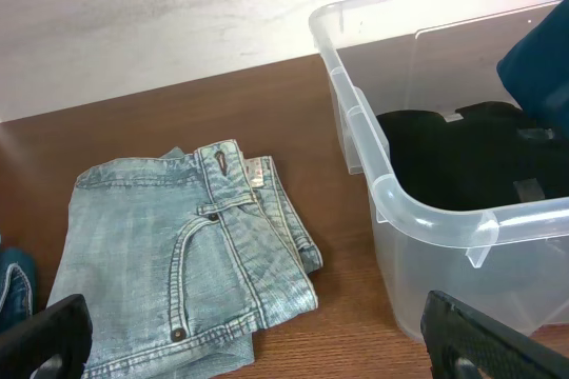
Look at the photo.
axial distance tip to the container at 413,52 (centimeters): 28.4
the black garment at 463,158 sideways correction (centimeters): right: 13.9
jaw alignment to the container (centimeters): right: 15.0 and up: 4.8
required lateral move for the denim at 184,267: left
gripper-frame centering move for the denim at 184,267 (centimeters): left: 5.7 and down: 9.8
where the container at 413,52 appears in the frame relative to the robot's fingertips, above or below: above
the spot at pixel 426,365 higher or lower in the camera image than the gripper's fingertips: lower
